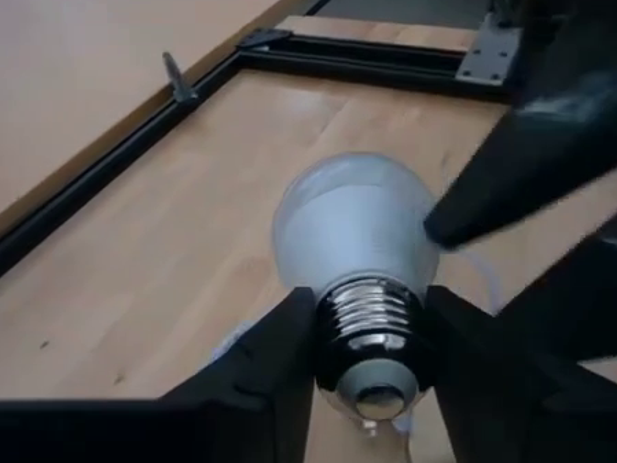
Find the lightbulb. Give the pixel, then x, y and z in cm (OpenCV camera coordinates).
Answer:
(353, 230), at (1.3, 0.0, 12.2)

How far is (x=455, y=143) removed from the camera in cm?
44.2

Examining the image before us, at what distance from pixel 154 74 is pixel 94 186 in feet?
0.72

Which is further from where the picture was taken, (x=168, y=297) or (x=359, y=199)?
(x=168, y=297)

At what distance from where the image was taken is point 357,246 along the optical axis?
118 mm

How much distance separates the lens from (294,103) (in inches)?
21.20

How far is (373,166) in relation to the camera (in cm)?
13.8

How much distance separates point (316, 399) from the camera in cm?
27.9

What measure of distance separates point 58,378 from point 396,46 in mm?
509

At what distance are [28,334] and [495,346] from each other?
1.227 feet

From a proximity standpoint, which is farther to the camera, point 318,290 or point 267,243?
point 267,243

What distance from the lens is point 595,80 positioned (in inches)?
3.25

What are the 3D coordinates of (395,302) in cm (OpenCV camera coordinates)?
(2.0, 1.7, 10.3)

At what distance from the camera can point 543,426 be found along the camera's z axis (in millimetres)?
55

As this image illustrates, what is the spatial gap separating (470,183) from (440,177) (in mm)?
336

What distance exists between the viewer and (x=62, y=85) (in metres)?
0.62

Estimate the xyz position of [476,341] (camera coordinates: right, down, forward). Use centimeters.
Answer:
(2.9, 1.9, 7.5)

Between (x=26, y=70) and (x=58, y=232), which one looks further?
(x=26, y=70)
